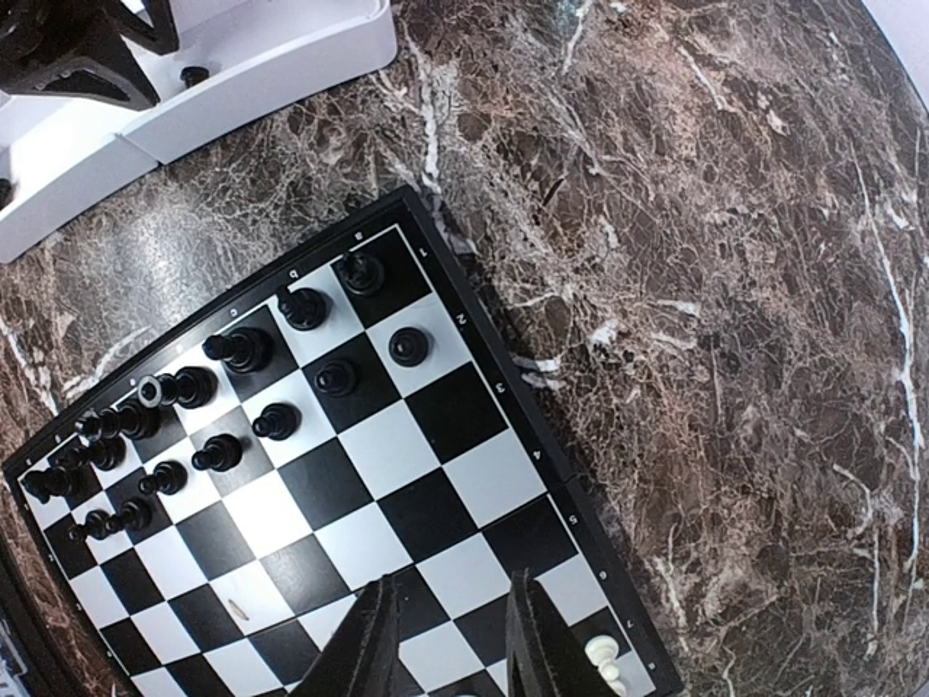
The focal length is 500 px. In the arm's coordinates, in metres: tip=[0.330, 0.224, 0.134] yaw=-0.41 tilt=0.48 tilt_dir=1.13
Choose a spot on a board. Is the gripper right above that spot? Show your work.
Board: pixel (430, 478)
Spot straight below the gripper: (449, 486)
Offset right in the image ~ -0.008 m
Offset up in the image ~ 0.003 m
Image right, in the arm's axes = (cos(yaw), sin(yaw)) = (cos(-0.41), sin(-0.41)) = (0.917, -0.399)
Image up, in the arm's axes = (-sin(yaw), cos(yaw)) = (0.399, 0.917)
Move = offset right * image right + offset up * image up = -0.008 * (0.917, -0.399) + 0.003 * (0.399, 0.917) = (-0.006, 0.006) m
Target = tip + move = (0.330, 0.224) + (-0.006, 0.006) = (0.324, 0.230) m
Distance to move = sqrt((-0.006)**2 + 0.006**2) = 0.008 m
Lined up (within 0.02 m)? 0.008 < 0.02, so yes
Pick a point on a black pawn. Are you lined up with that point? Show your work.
Black pawn: pixel (279, 420)
Spot straight below the gripper: (449, 486)
Offset right in the image ~ -0.069 m
Offset up in the image ~ 0.028 m
Image right, in the arm's axes = (cos(yaw), sin(yaw)) = (cos(-0.41), sin(-0.41)) = (0.917, -0.399)
Image up, in the arm's axes = (-sin(yaw), cos(yaw)) = (0.399, 0.917)
Move = offset right * image right + offset up * image up = -0.069 * (0.917, -0.399) + 0.028 * (0.399, 0.917) = (-0.052, 0.053) m
Target = tip + move = (0.330, 0.224) + (-0.052, 0.053) = (0.278, 0.277) m
Distance to move = sqrt((-0.052)**2 + 0.053**2) = 0.074 m
Lined up (within 0.02 m)? 0.074 >= 0.02, so no
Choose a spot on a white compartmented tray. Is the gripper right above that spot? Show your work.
White compartmented tray: pixel (272, 54)
Spot straight below the gripper: (449, 486)
Offset right in the image ~ -0.074 m
Offset up in the image ~ 0.180 m
Image right, in the arm's axes = (cos(yaw), sin(yaw)) = (cos(-0.41), sin(-0.41)) = (0.917, -0.399)
Image up, in the arm's axes = (-sin(yaw), cos(yaw)) = (0.399, 0.917)
Move = offset right * image right + offset up * image up = -0.074 * (0.917, -0.399) + 0.180 * (0.399, 0.917) = (0.004, 0.195) m
Target = tip + move = (0.330, 0.224) + (0.004, 0.195) = (0.334, 0.419) m
Distance to move = sqrt(0.004**2 + 0.195**2) = 0.195 m
Lined up (within 0.02 m)? 0.195 >= 0.02, so no
